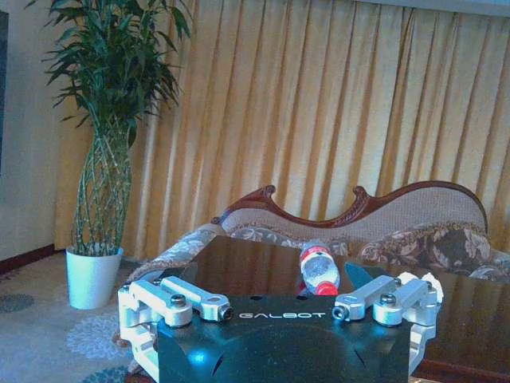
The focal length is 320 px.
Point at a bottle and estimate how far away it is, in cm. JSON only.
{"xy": [319, 270], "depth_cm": 55.0}
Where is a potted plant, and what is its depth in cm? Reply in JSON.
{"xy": [108, 55], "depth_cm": 173.9}
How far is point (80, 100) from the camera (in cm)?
189.8
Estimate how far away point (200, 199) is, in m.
2.63
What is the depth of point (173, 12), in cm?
202.9
